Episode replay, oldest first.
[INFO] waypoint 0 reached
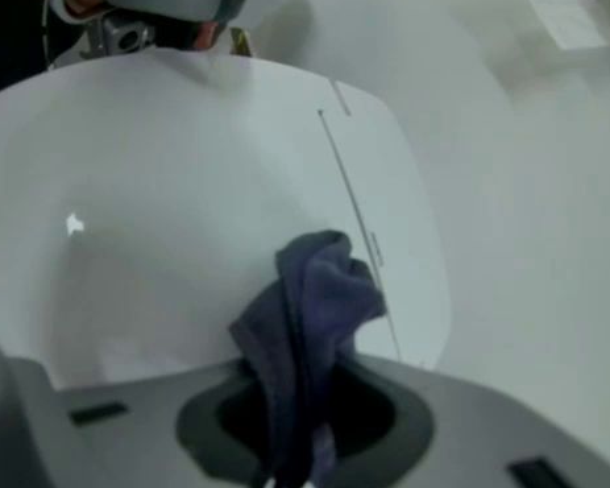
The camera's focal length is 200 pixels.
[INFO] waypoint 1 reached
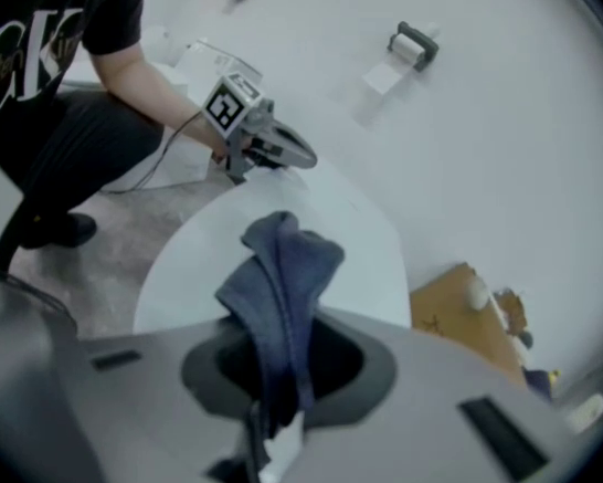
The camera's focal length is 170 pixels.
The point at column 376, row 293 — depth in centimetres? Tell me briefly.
Estimated at 26.8 centimetres.

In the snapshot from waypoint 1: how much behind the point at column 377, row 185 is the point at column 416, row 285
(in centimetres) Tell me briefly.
9.9 centimetres behind.

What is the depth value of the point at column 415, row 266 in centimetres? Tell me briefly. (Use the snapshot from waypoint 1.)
71.5 centimetres, roughly.

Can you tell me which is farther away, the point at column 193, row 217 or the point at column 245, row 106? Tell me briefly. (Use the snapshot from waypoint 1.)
The farther one is the point at column 245, row 106.

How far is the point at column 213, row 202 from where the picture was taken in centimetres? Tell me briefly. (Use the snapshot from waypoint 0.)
The depth is 9.6 centimetres.

